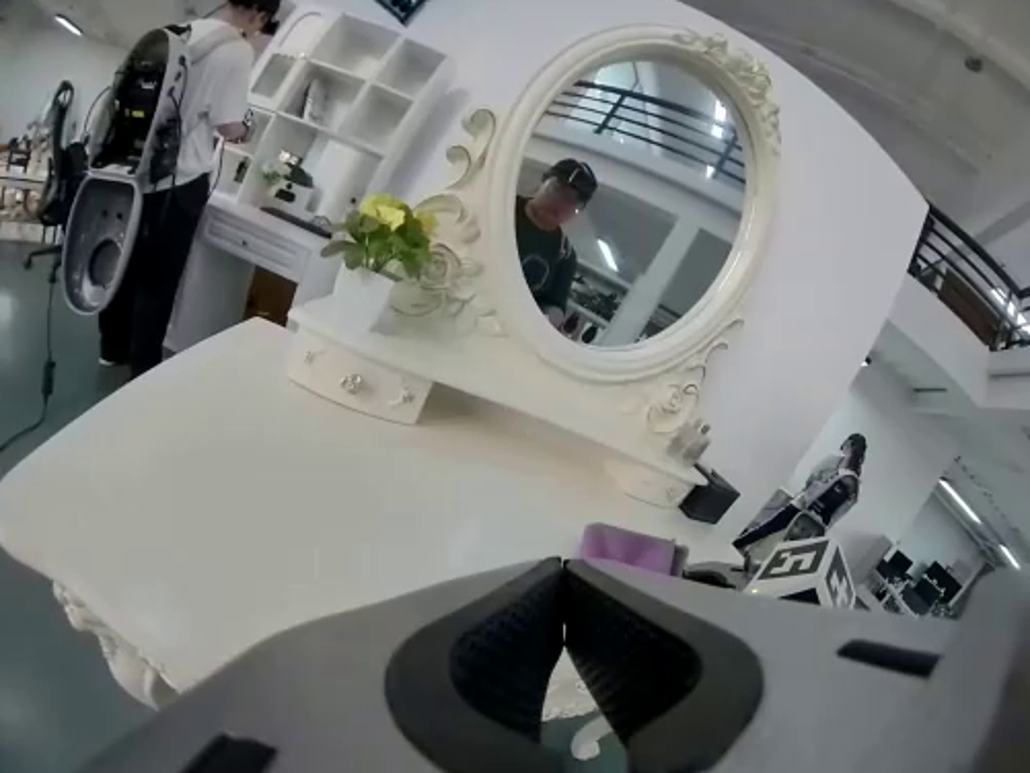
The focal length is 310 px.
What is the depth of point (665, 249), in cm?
280.2
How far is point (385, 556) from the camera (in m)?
0.212
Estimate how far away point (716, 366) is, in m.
0.616
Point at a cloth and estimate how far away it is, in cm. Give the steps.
Position in the image: (632, 549)
Edge pixels: (579, 539), (683, 558)
Span in the image = √((683 − 579)² + (558 − 539)²) = 106 px
Actual span ≈ 11.4 cm
Depth = focal length × actual span ÷ span in the image = 310 × 11.4 ÷ 106 = 33.3 cm
